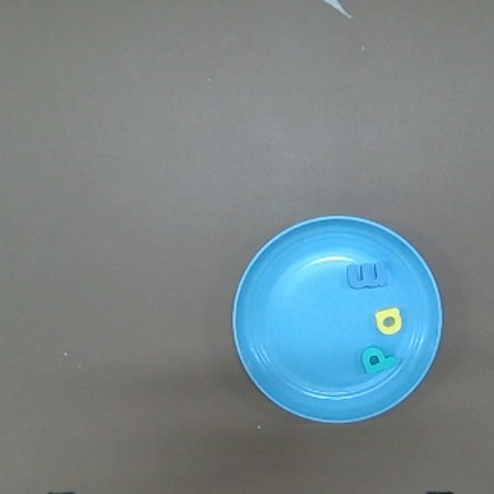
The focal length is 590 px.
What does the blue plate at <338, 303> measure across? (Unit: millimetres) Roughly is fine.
198 mm
